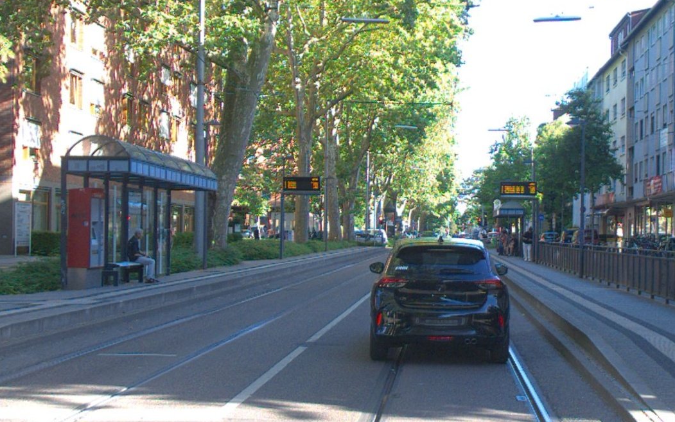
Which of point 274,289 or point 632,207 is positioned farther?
point 632,207

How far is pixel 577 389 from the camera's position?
996 cm

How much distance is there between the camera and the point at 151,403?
9.27m

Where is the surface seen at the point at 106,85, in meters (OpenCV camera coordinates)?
(-13.01, -6.80, 60.13)

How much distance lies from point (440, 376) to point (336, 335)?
4.16 m

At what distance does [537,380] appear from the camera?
35.0 ft

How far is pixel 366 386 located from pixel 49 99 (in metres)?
44.5

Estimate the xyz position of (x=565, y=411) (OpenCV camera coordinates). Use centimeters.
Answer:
(197, 165, 880)

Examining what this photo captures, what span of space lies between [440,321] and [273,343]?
11.0ft

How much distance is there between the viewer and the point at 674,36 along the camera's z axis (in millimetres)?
60224

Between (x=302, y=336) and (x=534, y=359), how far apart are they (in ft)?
12.9

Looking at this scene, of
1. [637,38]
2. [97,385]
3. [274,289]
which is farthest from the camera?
[637,38]

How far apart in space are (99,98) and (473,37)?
883 inches

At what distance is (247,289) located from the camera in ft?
87.7

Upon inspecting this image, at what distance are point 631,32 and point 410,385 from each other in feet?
215

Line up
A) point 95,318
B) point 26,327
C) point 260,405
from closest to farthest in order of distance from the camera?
point 260,405, point 26,327, point 95,318

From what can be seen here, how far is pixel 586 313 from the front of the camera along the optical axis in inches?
600

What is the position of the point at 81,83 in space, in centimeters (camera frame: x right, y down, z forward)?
(-1355, -648, 5657)

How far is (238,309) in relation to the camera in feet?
68.2

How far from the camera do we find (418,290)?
1179 centimetres

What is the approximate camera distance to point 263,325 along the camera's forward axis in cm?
1694

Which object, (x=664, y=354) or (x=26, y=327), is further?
(x=26, y=327)

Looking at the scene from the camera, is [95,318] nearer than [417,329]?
No
